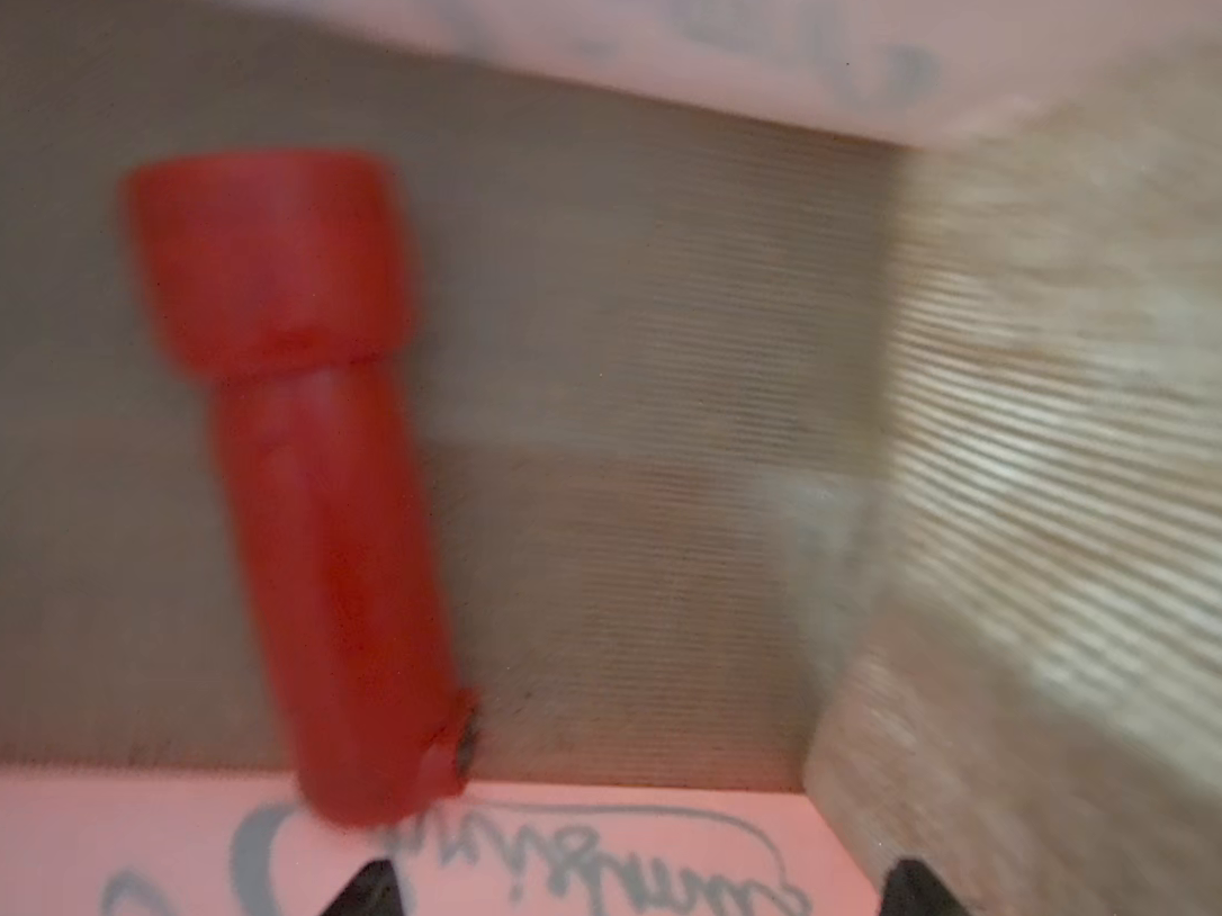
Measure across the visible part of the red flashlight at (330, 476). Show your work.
Real size ≈ 12.7 cm
Edge pixels: (246, 152), (418, 812)
Size in the image = sqrt((418 - 246)^2 + (812 - 152)^2) = 682 px
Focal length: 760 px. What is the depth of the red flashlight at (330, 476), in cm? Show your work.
Distance = focal length * real size / size in the image = 760 * 12.7 / 682 = 14.2 cm
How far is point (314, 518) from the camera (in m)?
0.15
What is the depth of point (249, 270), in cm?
13.4
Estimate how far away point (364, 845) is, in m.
0.17
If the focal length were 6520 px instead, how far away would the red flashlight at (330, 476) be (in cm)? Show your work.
Distance = focal length * real size / size in the image = 6520 * 12.7 / 682 = 121.4 cm
